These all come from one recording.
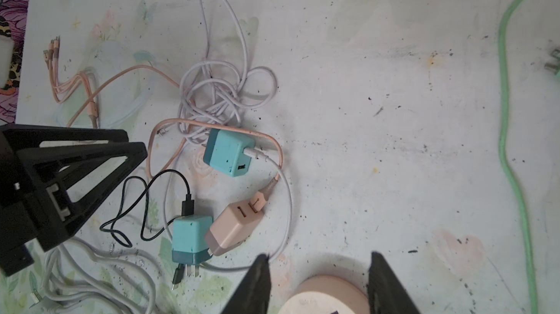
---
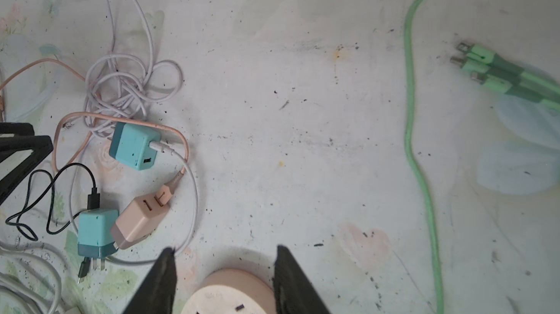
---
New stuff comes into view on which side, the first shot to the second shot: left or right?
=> right
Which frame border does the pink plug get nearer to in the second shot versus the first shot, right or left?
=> left
